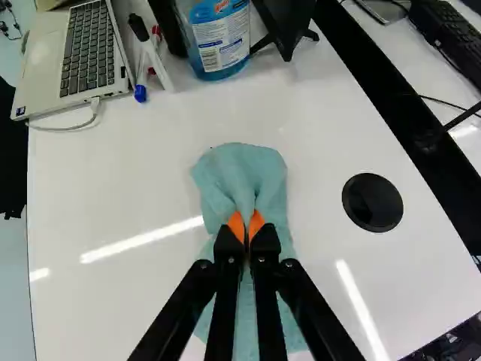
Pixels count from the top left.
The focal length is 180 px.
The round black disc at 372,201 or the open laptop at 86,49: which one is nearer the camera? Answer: round black disc
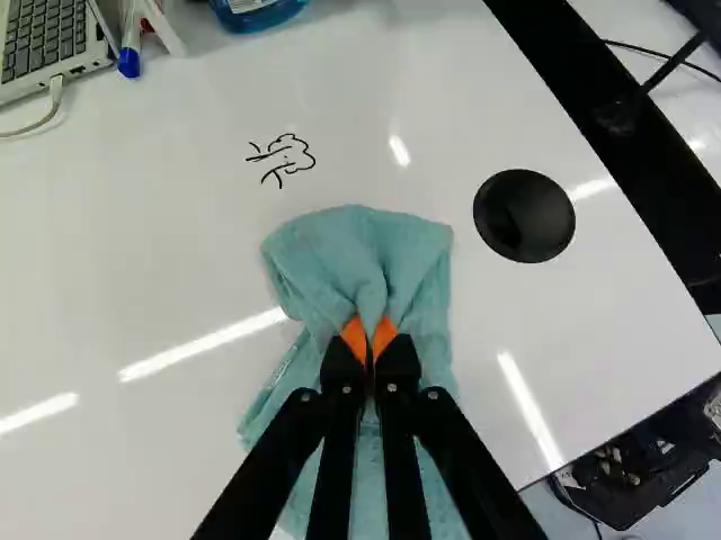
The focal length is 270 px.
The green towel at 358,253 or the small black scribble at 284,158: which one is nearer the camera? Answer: green towel
